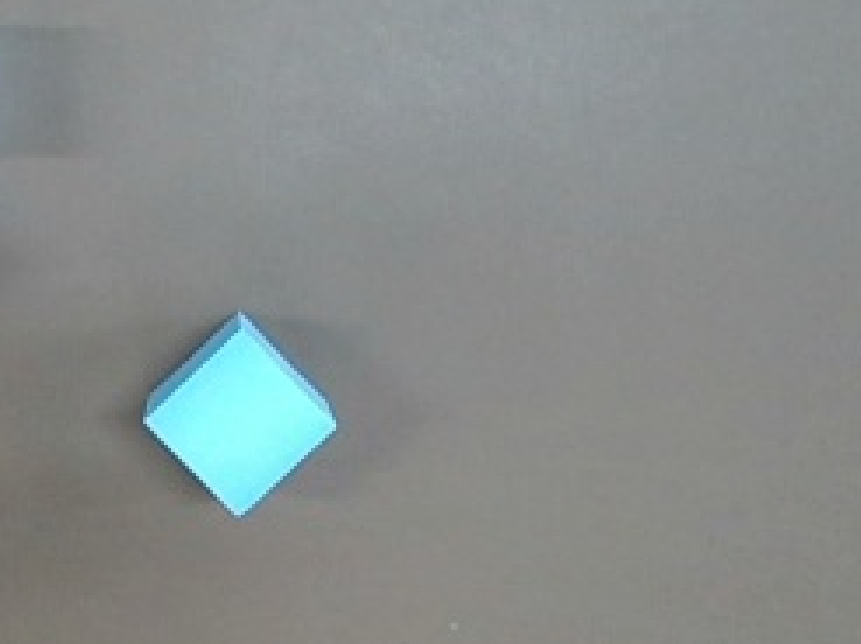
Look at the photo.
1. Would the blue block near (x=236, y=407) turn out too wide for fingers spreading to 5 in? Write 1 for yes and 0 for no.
0
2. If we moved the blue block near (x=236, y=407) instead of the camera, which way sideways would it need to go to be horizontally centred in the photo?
right
